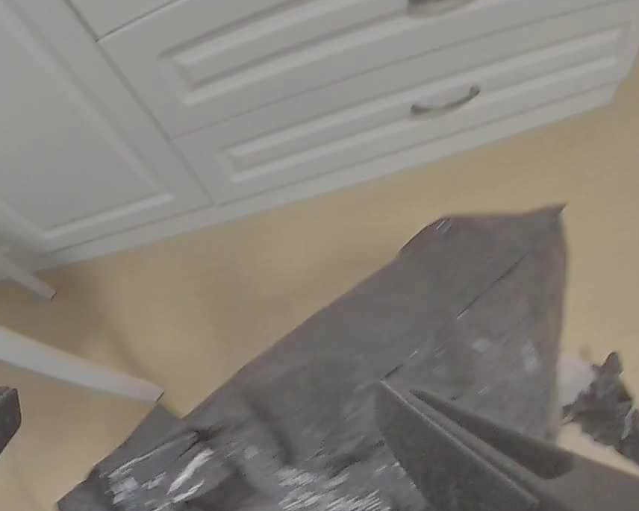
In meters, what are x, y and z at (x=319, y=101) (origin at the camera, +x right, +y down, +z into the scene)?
(0.007, -0.204, 0.502)

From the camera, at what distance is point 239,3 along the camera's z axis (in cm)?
34.5

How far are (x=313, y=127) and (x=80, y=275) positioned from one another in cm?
59.2

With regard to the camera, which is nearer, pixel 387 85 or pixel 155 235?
pixel 387 85

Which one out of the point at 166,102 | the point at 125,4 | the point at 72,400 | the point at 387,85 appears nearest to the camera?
the point at 125,4

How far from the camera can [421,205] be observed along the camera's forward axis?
68.6cm

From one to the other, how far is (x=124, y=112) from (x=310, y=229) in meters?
0.38

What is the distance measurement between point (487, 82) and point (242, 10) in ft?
1.26

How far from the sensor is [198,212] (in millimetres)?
679

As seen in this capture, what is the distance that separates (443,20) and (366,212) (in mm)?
343

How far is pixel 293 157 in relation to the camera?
59.9 centimetres

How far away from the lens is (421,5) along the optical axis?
1.327 feet

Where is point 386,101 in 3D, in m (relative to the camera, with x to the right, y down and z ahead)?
(0.103, -0.212, 0.537)

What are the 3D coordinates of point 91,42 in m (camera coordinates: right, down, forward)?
(-0.235, -0.232, 0.325)

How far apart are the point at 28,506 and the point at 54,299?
17.39 inches

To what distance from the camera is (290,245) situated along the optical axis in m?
0.69

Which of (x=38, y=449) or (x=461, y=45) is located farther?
(x=38, y=449)

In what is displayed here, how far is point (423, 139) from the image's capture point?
0.64 meters

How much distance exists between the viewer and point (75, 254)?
2.357 feet

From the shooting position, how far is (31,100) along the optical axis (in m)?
0.36

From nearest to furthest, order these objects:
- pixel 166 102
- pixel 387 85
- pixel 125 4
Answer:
pixel 125 4
pixel 166 102
pixel 387 85

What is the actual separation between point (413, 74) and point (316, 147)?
0.582 ft

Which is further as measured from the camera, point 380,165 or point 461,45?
point 380,165
